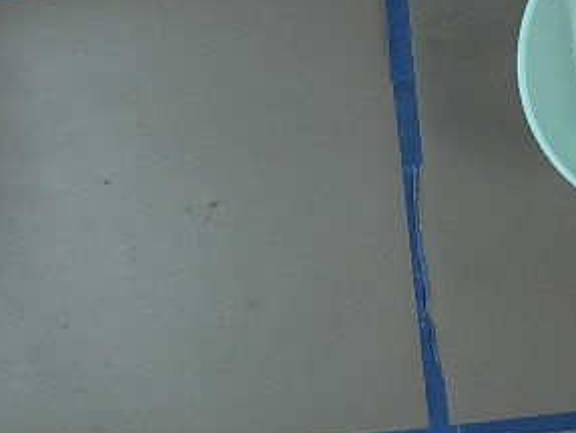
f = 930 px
**Question:** Not the pixel distance, the real one: how far is pixel <235, 77> from pixel <61, 57> (mm)? A rough figure will do.
**Answer:** 78

**Question:** What's the straight distance from pixel <135, 203> over to pixel <408, 69> (mm)? A rough figure will do.
**Answer:** 141

**Question:** Next, the distance between pixel <368, 99> and pixel <556, 351>. (Unit: mm) A rough figure will do.
**Answer:** 153

**Question:** Are the camera and pixel <408, 69> separated by more than 600mm?
**Answer:** No

**Question:** is the camera less than 290mm away from pixel <61, 57>
**Answer:** No

**Question:** Work out how far pixel <412, 171> is from the camera's viewpoint. (Unit: mm) A rough figure will do.
**Answer:** 427

**Question:** From the camera, how far is pixel <135, 203> (mm)? A rough figure will do.
**Answer:** 443

**Question:** Work out how far pixel <368, 99> is from the camera's viewpoint. (Unit: mm) A rough figure will do.
**Answer:** 418

